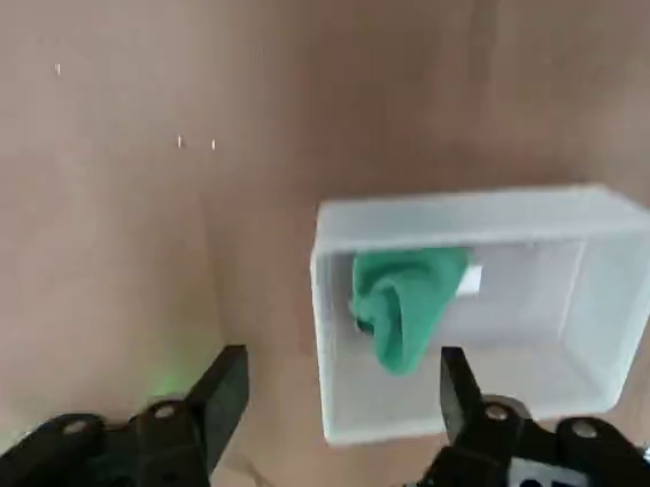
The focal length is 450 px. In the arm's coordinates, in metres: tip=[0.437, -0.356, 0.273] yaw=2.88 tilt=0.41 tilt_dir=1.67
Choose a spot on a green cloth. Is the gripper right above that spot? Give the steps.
Green cloth: at (404, 291)
Spot straight below the gripper: (317, 124)
Offset right in the picture ≈ 0.073 m
Offset up in the picture ≈ -0.153 m
Picture right, in the arm's axes = (cos(yaw), sin(yaw)) = (cos(2.88), sin(2.88)) = (-0.966, 0.259)
Picture up, in the arm's axes = (-sin(yaw), cos(yaw)) = (-0.259, -0.966)
Move = offset right × picture right + offset up × picture up = 0.073 × (-0.966, 0.259) + (-0.153) × (-0.259, -0.966) = (-0.031, 0.167) m
New position = tip + move = (0.437, -0.356) + (-0.031, 0.167) = (0.406, -0.189) m
Length of the move = √((-0.031)² + 0.167²) = 0.170 m
Lined up (within 0.02 m)? 0.170 ≥ 0.02, so no
